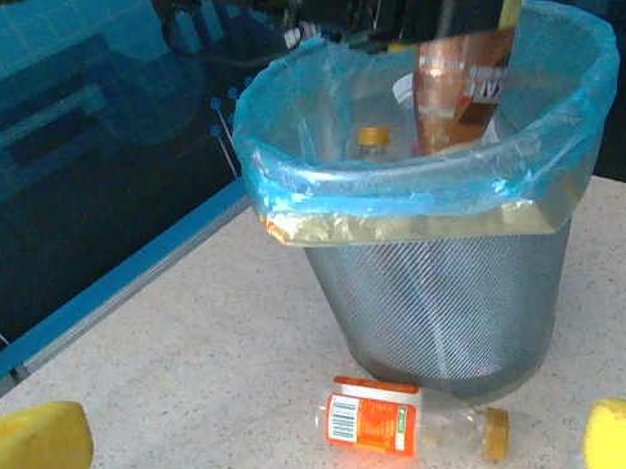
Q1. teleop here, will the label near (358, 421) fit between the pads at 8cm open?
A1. yep

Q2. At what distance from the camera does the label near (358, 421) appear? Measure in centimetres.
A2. about 41.6cm

